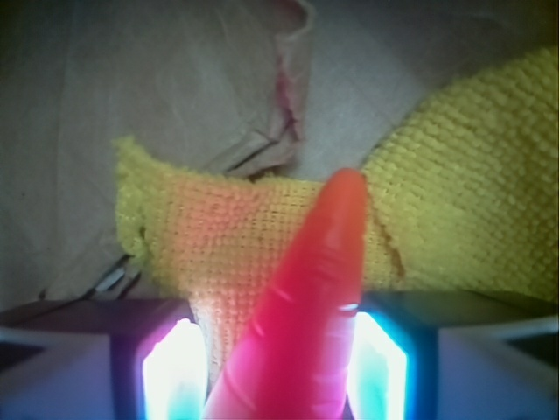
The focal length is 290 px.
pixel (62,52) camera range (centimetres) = 6.5
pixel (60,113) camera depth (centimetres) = 6.6
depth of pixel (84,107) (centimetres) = 6.6
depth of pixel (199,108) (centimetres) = 6.7
